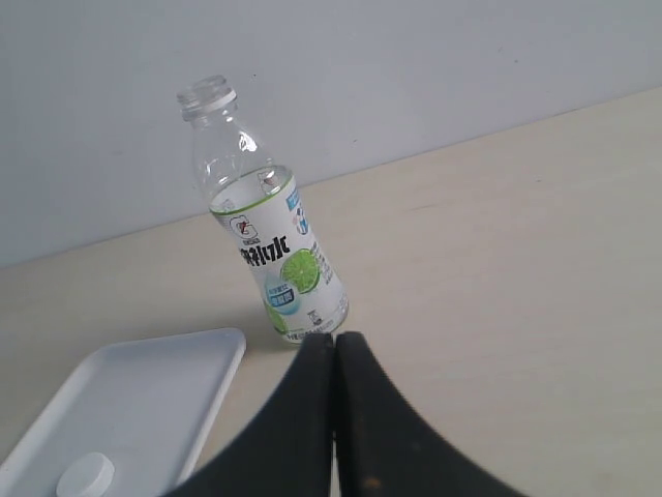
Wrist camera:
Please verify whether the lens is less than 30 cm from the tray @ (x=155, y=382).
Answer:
No.
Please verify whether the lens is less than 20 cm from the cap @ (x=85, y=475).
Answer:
No.
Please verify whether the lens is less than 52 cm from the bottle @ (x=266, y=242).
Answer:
Yes.
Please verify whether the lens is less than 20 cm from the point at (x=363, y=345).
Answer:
Yes.
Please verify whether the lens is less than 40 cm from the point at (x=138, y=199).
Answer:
No.
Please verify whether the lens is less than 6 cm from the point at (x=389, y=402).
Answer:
No.
